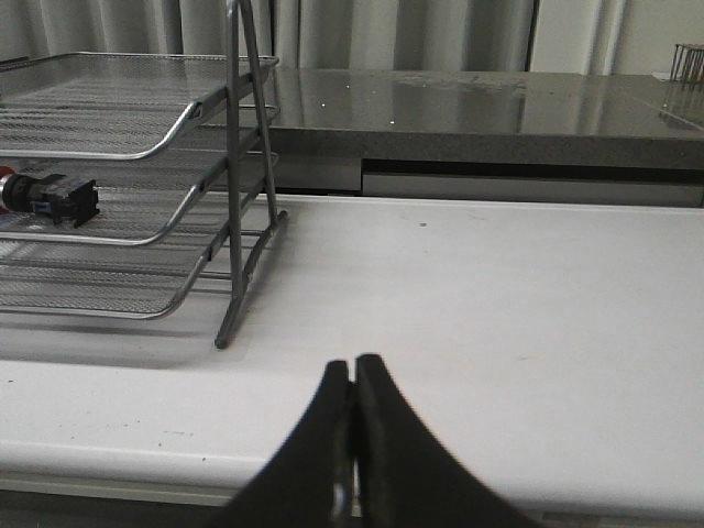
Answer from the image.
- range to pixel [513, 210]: 708 millimeters
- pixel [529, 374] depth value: 414 millimeters
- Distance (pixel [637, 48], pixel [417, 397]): 1423 millimeters
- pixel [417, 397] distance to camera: 389 millimeters
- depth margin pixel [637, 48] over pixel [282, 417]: 1072 millimeters
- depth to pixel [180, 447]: 347 millimeters
